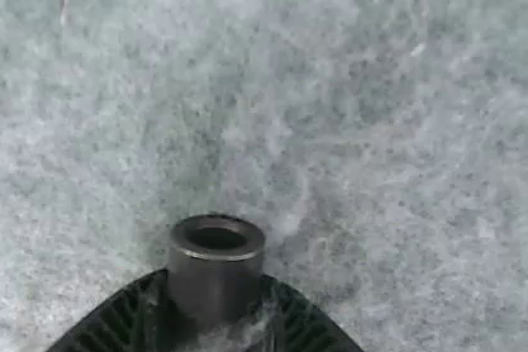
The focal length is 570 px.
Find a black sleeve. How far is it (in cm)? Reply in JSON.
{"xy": [214, 256], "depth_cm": 10.2}
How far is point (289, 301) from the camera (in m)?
0.113
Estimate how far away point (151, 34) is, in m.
0.106
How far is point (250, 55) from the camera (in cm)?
10.7
